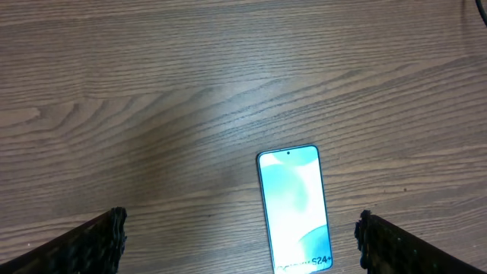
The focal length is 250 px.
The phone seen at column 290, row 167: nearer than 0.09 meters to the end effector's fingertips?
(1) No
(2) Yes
1

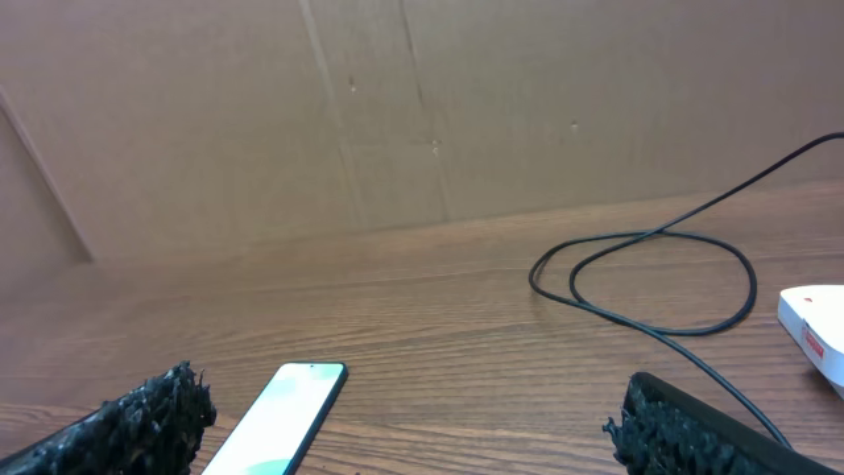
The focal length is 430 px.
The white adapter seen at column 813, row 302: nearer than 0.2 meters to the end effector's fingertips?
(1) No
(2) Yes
1

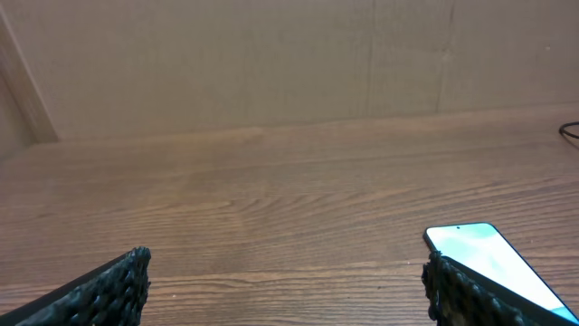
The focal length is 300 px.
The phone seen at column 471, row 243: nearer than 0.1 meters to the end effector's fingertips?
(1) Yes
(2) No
2

